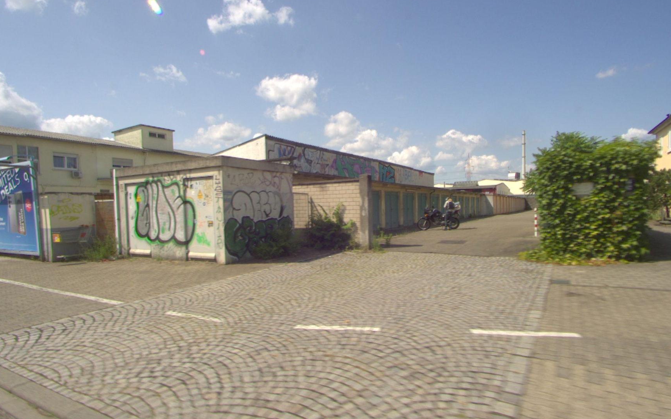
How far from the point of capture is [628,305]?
5386mm

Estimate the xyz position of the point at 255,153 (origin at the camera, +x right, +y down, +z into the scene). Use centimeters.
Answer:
(-420, -281, 2023)

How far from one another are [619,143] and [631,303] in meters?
5.05

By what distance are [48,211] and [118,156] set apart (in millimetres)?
27736

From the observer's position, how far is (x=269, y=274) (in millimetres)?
8549

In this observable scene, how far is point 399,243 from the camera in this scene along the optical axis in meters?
13.3

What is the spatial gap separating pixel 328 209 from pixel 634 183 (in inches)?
322

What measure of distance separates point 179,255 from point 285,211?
3306 millimetres

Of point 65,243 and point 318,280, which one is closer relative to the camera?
point 318,280

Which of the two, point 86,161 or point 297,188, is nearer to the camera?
point 297,188

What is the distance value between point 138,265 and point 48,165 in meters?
28.7

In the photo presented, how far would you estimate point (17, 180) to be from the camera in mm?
12467

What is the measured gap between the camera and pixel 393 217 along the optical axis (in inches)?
877

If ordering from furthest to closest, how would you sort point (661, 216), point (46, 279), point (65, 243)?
point (661, 216)
point (65, 243)
point (46, 279)

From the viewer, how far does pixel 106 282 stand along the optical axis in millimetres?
7983

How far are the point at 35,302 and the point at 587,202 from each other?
447 inches

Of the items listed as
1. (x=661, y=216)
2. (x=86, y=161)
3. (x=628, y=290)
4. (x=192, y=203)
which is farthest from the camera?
(x=86, y=161)

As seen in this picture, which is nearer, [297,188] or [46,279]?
[46,279]

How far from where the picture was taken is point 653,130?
28761mm

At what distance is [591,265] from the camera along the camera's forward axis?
839 cm

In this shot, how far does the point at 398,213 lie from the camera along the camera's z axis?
22.8 metres

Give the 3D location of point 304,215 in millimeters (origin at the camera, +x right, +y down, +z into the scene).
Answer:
(-1064, 214, 13298)

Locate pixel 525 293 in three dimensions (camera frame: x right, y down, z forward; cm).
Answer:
(307, 131, 615)
